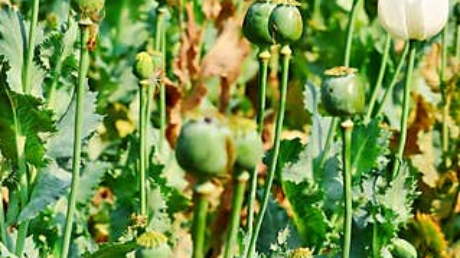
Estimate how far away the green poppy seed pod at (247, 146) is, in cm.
317.8
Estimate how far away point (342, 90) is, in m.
3.38
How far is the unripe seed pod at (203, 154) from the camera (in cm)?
312.4
